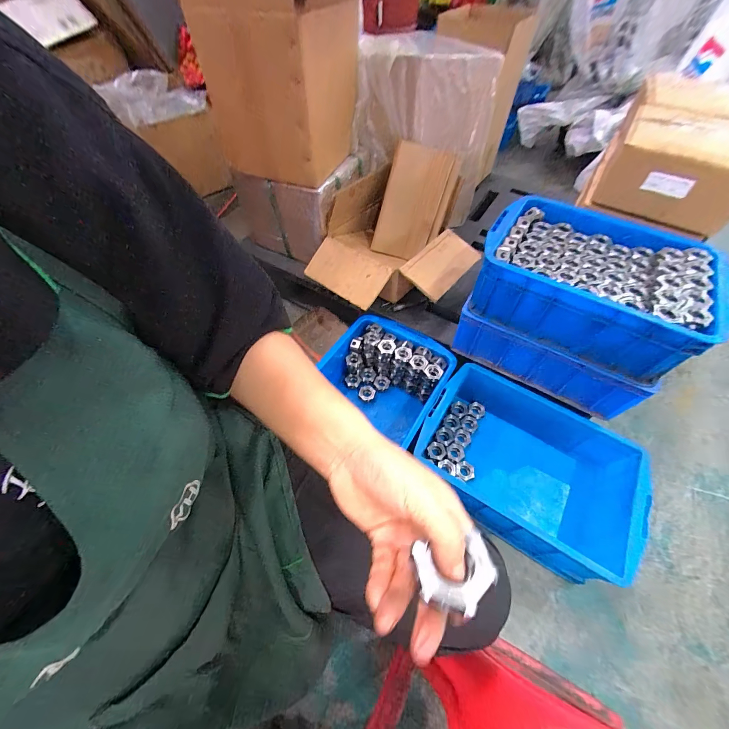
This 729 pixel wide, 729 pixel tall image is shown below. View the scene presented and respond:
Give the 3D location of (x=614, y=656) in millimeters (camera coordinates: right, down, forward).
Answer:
(493, 576, 631)

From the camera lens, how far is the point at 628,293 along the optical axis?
61.7 centimetres

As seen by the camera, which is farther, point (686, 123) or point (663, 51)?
point (663, 51)

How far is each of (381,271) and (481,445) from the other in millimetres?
539

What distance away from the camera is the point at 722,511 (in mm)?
792

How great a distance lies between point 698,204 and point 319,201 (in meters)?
0.859

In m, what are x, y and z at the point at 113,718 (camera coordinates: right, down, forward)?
(-0.201, 0.283, 0.256)

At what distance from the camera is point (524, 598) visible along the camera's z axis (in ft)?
2.232

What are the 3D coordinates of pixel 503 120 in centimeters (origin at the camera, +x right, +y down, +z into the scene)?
(65.2, -114.1, 149.4)

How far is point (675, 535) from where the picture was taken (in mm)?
757

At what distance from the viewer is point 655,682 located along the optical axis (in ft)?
1.994

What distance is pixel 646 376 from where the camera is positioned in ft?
2.002

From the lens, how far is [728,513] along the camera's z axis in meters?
0.790

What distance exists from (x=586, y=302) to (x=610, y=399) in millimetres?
249

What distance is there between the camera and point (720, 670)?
619 millimetres

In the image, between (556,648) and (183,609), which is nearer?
(183,609)

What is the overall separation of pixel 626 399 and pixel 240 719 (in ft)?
2.674

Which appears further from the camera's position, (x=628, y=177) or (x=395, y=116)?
(x=395, y=116)

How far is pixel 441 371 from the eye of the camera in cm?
83.0

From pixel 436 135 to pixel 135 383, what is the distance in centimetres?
115.5

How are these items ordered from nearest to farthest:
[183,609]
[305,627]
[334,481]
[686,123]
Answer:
[334,481] < [183,609] < [305,627] < [686,123]

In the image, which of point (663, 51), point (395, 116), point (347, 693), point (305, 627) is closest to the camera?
point (305, 627)

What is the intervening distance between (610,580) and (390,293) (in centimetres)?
78.1
